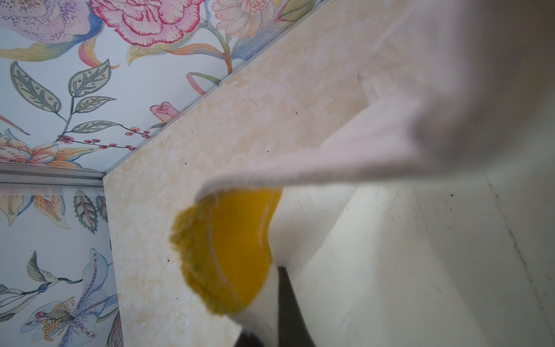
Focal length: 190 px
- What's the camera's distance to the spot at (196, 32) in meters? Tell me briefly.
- 0.29 m from the camera.
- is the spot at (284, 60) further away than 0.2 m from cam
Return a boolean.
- true
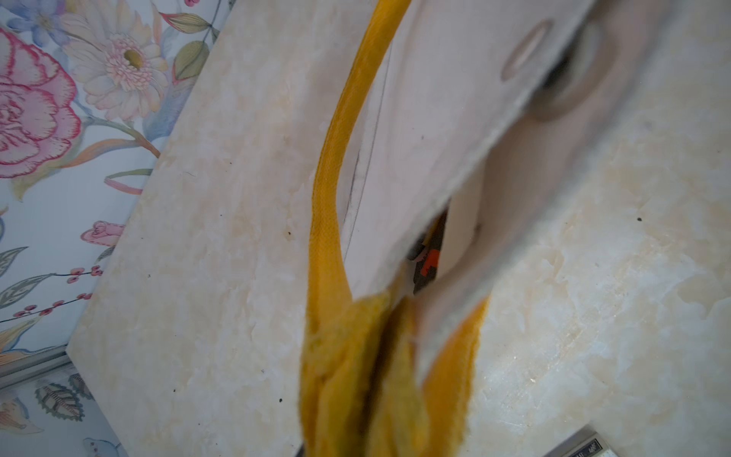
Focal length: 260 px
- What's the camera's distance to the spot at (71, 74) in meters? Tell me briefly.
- 0.30 m from the camera.
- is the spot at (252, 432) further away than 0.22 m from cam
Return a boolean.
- true
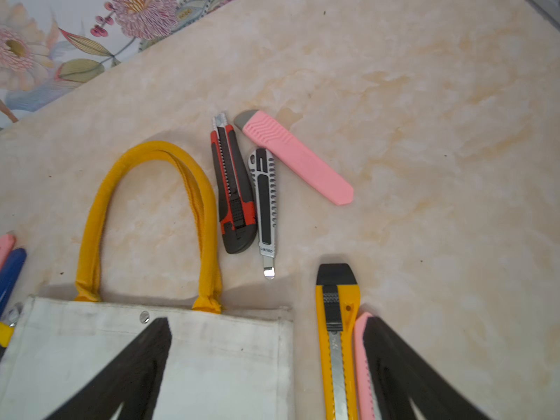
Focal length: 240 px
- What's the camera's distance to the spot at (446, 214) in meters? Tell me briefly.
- 0.24 m from the camera.
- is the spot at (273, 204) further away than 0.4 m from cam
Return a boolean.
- false
